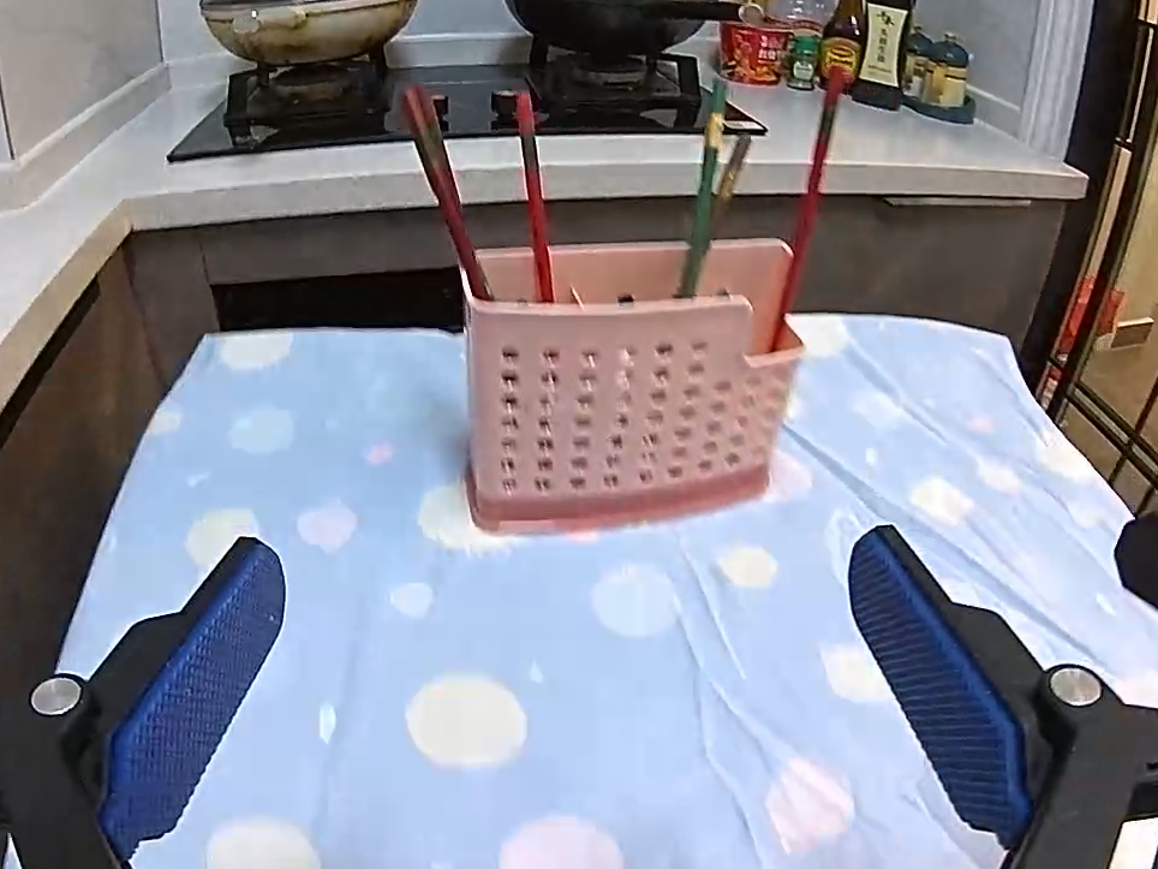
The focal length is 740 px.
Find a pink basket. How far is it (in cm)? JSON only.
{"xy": [649, 409], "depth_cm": 38.3}
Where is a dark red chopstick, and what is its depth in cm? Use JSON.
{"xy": [542, 257], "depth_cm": 38.9}
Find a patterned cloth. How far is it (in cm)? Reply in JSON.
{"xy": [535, 816], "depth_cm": 26.2}
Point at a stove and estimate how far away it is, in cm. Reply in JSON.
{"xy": [348, 100], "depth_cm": 95.5}
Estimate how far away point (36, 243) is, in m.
0.596
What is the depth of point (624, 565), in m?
0.390
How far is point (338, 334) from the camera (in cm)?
55.7
